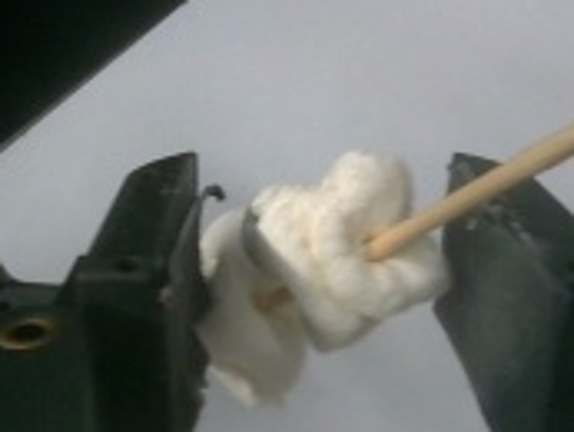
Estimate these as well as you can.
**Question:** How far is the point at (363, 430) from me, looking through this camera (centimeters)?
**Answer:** The depth is 24.8cm.

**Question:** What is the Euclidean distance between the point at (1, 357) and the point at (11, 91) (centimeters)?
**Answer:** roughly 60.4cm

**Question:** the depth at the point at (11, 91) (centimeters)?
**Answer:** It's roughly 61.6cm from the lens.

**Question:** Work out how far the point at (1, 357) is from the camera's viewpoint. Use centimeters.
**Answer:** It's roughly 6.5cm from the lens.

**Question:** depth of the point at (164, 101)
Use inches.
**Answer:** Close to 15.3in.

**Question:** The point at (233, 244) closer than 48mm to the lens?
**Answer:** no

